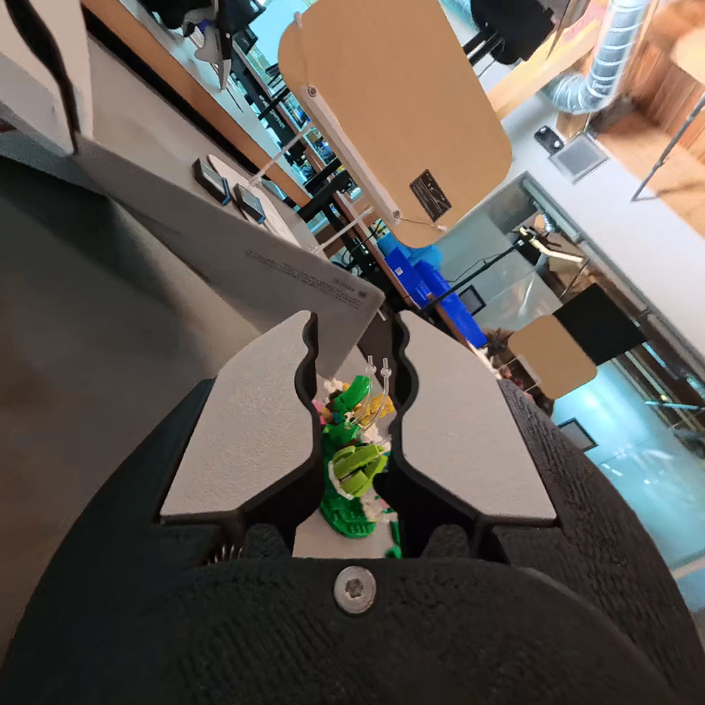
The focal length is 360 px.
Operator: What distance separates the surface at [185, 420] from the camera?
Robot: 3.3 inches
Operator: is the camera less than 130 inches away from the surface at [499, 331]
Robot: yes
Operator: Give me the depth of the surface at [408, 478].
Robot: 2.8 inches
Operator: What's the distance to the surface at [488, 429] from the camera position?
Robot: 3.1 inches
Operator: Find the depth of the surface at [330, 479].
Robot: 10.0 inches
